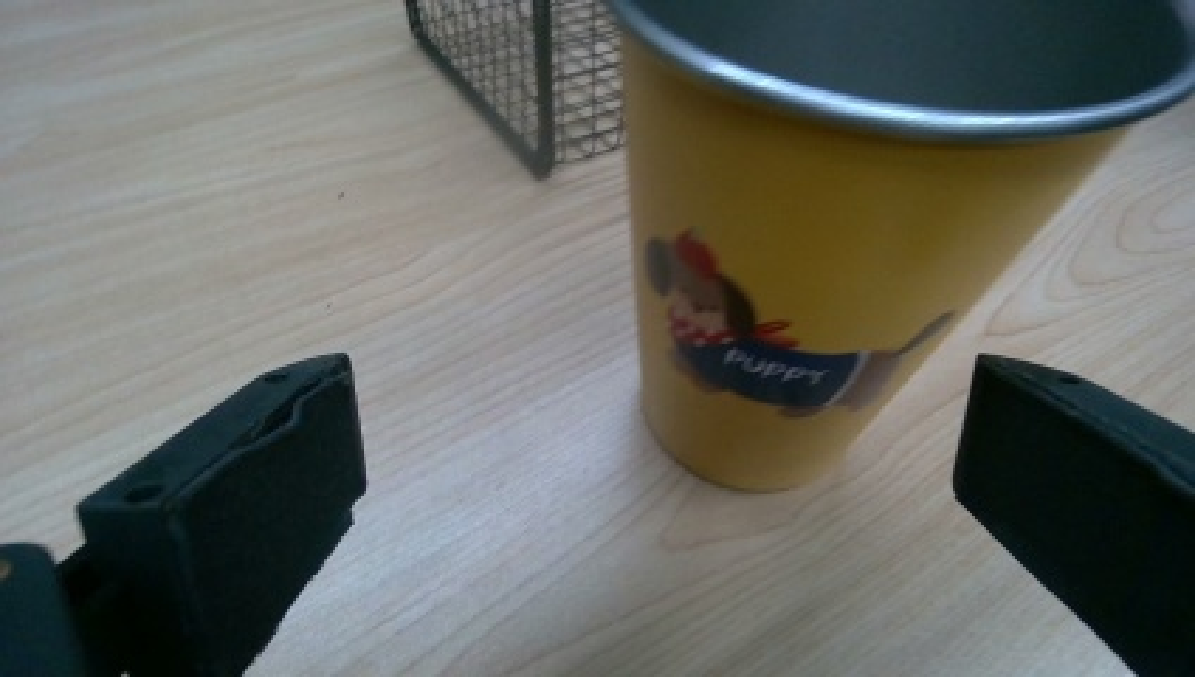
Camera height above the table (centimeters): 15
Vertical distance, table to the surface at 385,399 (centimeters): 0
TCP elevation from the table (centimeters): 6
